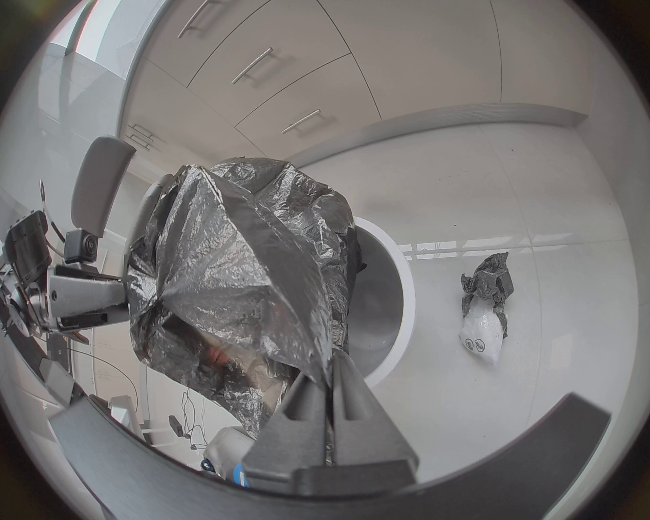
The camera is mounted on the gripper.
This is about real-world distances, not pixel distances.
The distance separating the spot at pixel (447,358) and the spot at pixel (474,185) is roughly 429 millimeters.
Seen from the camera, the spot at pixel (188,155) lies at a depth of 602 millimeters.
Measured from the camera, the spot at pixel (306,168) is 728 millimeters away.
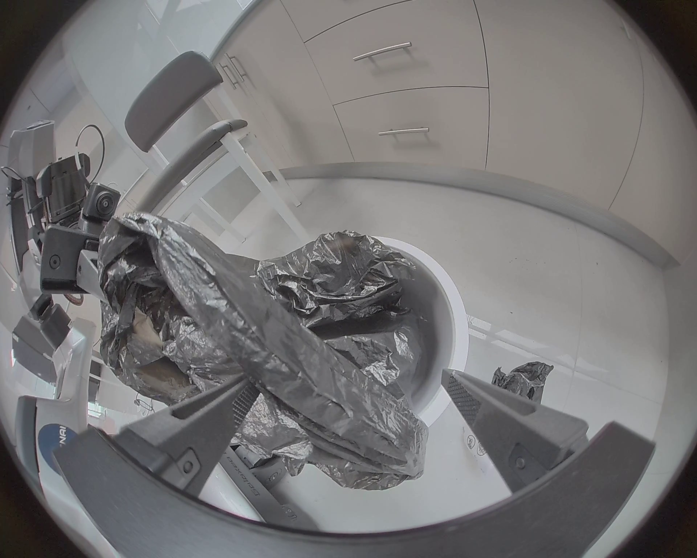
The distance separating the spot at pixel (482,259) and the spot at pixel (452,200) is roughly 242 millimeters.
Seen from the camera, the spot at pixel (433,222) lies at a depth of 514 millimeters.
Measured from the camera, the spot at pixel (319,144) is 654 millimeters away.
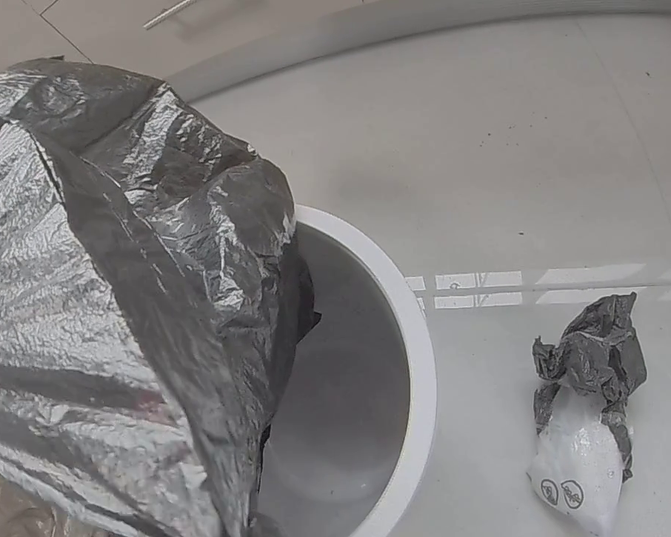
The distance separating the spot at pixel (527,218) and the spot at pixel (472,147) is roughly 120 millimeters.
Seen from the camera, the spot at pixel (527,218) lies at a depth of 442 millimeters.
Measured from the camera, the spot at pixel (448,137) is 517 millimeters away.
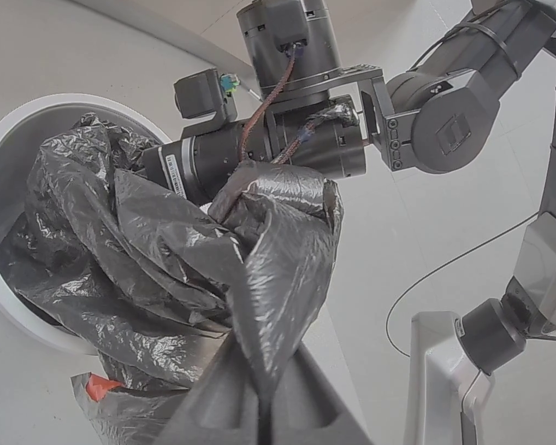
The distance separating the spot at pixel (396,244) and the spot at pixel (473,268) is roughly 269 millimeters.
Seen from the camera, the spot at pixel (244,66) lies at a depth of 1020 millimeters.
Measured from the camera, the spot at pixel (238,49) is 822 millimeters away.
